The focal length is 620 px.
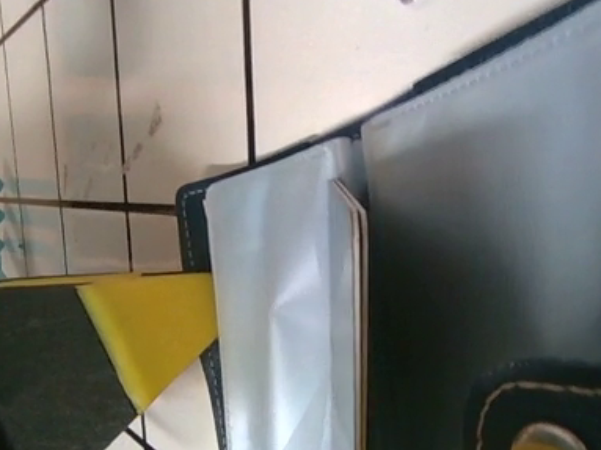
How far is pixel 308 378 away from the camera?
0.133 m

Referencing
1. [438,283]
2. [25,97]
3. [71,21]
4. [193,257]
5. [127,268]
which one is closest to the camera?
[438,283]

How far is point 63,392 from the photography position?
15.4cm

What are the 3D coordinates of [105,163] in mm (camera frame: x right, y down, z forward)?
(-81, -25, 270)

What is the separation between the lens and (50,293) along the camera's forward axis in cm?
15.4

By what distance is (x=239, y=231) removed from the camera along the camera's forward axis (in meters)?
0.151

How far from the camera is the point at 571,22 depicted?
3.32 inches

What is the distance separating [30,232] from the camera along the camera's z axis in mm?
402

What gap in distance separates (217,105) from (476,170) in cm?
10.3

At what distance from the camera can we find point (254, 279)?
0.484ft

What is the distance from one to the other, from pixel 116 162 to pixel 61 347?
0.119m

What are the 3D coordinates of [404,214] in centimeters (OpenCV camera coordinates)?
(1.9, -0.2, 11.4)

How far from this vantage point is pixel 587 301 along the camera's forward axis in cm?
8.1

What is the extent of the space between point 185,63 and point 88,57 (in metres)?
0.098

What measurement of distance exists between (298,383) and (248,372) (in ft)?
0.064

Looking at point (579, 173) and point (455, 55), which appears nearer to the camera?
point (579, 173)

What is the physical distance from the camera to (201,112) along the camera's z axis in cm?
19.2

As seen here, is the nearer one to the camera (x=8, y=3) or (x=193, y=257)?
(x=193, y=257)

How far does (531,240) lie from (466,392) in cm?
3.0

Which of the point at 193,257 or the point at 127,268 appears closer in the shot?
the point at 193,257

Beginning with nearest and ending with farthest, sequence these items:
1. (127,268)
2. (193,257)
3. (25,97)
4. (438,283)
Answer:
(438,283) → (193,257) → (127,268) → (25,97)

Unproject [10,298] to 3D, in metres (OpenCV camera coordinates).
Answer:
(-0.070, 0.018, 0.153)

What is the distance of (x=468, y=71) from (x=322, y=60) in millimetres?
47
